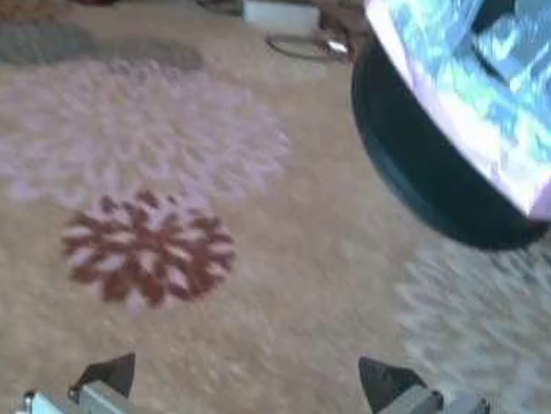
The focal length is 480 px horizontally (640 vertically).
closer to camera (the spot at [287, 15] vs the spot at [272, 331]): the spot at [272, 331]
the spot at [126, 264] distance from lens: 56.5 centimetres
farthest of the spot at [255, 22] and the spot at [27, 65]: the spot at [255, 22]
closer one (the spot at [291, 91], the spot at [347, 245]): the spot at [347, 245]
